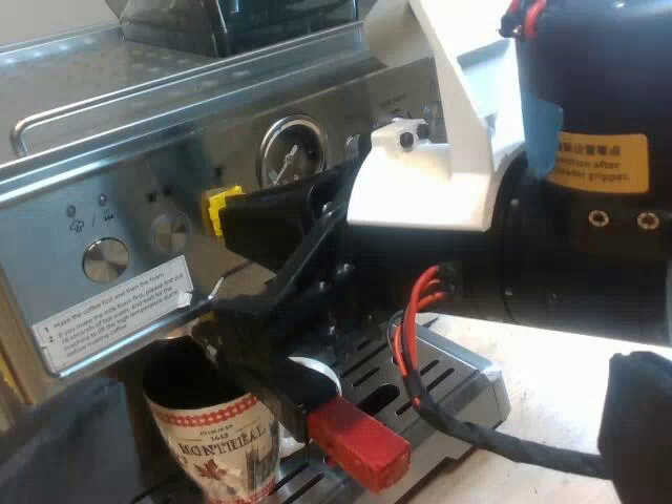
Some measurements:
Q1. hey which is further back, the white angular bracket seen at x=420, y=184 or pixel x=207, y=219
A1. Pixel x=207, y=219.

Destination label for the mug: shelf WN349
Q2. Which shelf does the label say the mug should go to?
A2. Shelf WN349

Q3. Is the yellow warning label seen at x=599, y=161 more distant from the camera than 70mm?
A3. Yes.

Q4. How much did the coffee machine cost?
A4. Can't tell from the photo

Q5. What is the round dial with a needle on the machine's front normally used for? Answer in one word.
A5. Measuring

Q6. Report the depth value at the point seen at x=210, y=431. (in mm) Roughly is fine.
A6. 359mm.

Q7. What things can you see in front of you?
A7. Coffee machine, patterned mug, robot arm, drip tray, pressure gauge, wires

